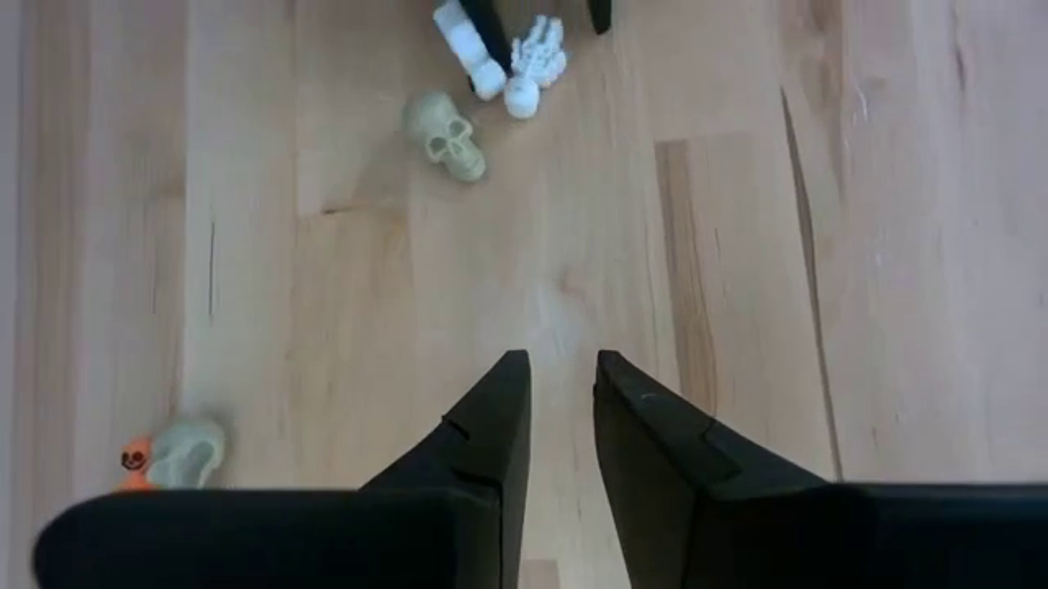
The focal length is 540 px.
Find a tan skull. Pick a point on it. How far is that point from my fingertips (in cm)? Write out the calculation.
Where the fingertips would meet: at (570, 382), depth ≈ 10.9 cm
Tan skull: at (438, 130), depth ≈ 17.5 cm
Ahead = object depth − fingertip depth = 17.5 − 10.9 = 6.6 cm
Right of the fingertips ≈ -3.7 cm
Down from the fingertips ≈ -7.2 cm
Total distance = √(ahead² + right² + down²) = √(6.6² + (-3.7)² + (-7.2)²) = 10.4 cm
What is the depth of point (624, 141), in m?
0.183
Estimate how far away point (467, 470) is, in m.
0.061
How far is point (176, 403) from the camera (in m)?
0.194
